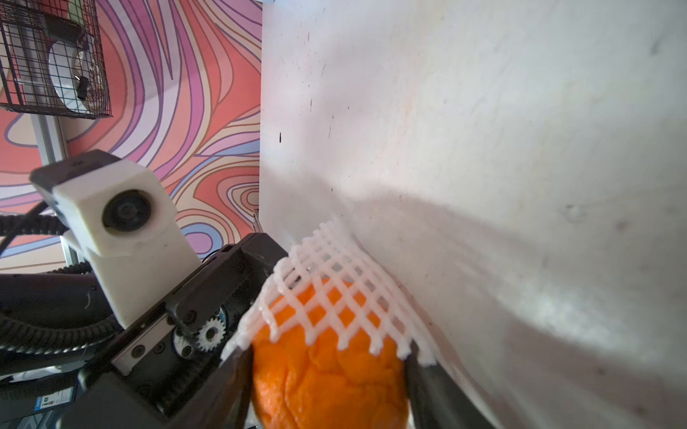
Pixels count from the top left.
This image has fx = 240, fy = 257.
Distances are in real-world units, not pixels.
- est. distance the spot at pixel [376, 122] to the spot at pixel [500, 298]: 0.098 m
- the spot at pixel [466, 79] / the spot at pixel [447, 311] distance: 0.084 m
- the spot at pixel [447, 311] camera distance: 0.100 m
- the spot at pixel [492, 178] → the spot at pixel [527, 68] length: 0.030 m
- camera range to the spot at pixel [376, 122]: 0.135 m
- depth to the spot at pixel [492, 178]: 0.080 m
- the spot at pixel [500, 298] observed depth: 0.081 m
